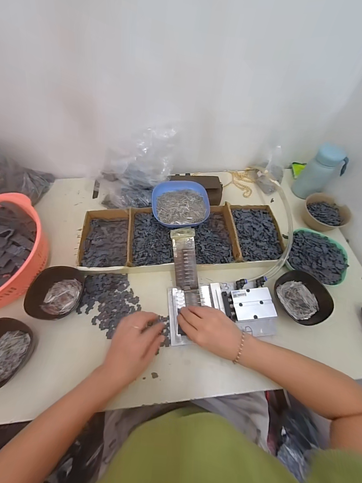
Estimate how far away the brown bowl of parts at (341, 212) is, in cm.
55.5
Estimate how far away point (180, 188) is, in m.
0.504
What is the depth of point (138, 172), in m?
0.493
